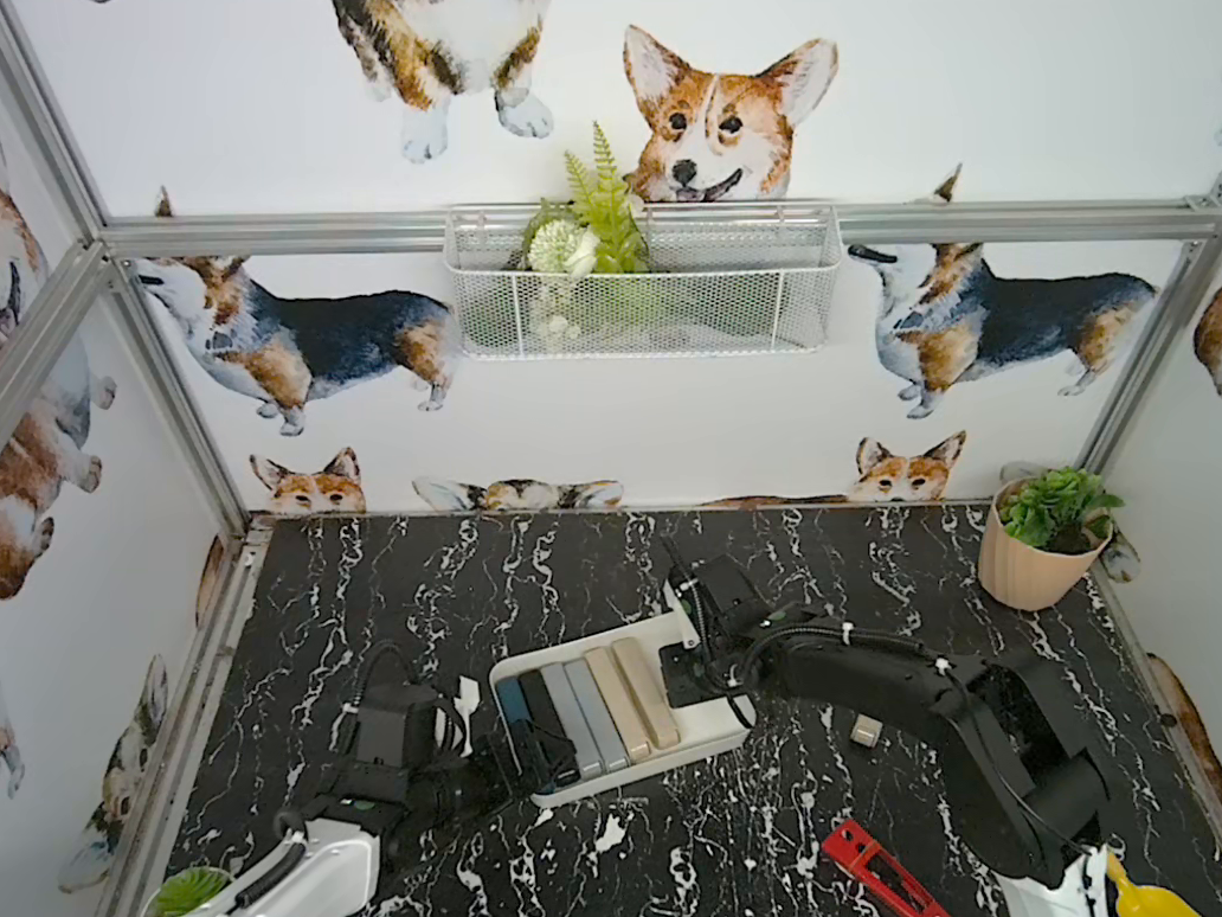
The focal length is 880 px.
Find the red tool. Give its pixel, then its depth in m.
(849, 846), 0.907 m
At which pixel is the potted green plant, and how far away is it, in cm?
(1046, 531), 103.2 cm
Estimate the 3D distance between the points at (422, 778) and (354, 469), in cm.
60.2
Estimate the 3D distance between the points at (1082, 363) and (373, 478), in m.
0.949
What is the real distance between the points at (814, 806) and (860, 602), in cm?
30.6
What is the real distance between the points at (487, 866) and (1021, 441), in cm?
89.3
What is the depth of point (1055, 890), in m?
0.584
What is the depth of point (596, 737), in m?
0.975
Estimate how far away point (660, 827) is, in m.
0.943
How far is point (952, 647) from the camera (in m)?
1.095
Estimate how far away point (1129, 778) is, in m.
0.976
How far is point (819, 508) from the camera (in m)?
1.255
